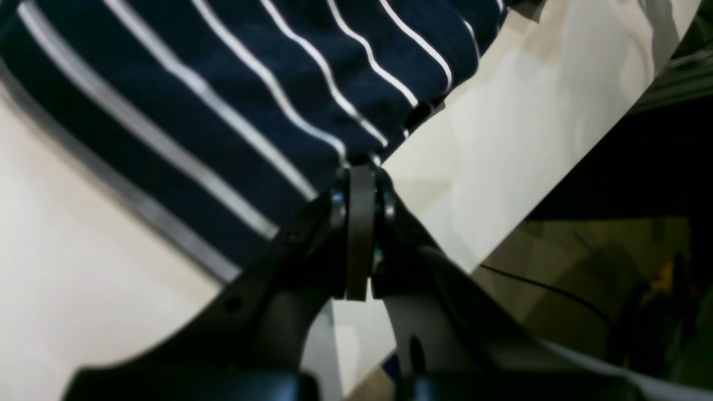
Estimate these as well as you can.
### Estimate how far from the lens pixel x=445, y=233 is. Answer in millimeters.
220

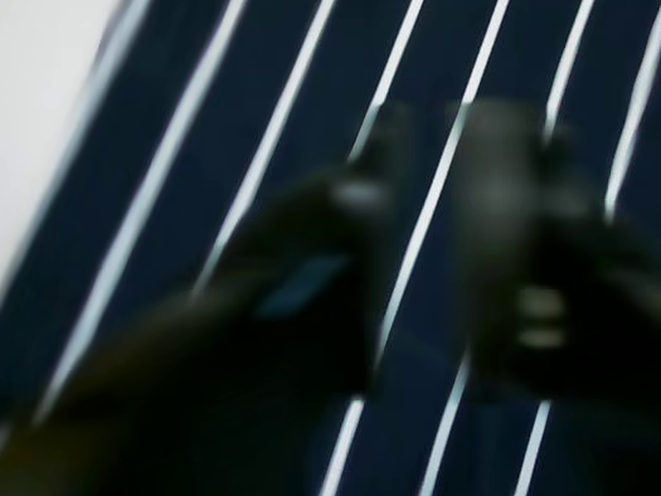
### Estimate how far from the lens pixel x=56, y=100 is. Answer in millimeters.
228

